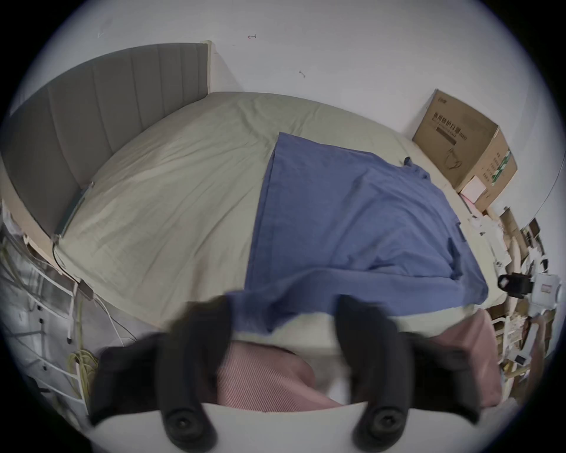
[request] Figure out the depth difference between the surface at x=367, y=263 and the closer surface at x=160, y=318
In centimeters, please.
[reply] 7.3 cm.
[request] Tell me the distance between the surface at x=246, y=93 and the surface at x=367, y=263. In centimeters, please.
[reply] 109.8 cm.
[request] Please report the distance between the lens and the surface at x=251, y=333. In centimeters, please.
[reply] 15.4 cm.
[request] Is the surface at x=246, y=93 nearer the camera than the surface at x=162, y=126 is?
[reply] No.
[request] Of the surface at x=136, y=230 and the surface at x=174, y=123, which sits deeper in the scene?
[reply] The surface at x=174, y=123.
[request] What's the distance between the surface at x=160, y=318 and the surface at x=174, y=123 (centimeters)?
[reply] 61.6 cm.
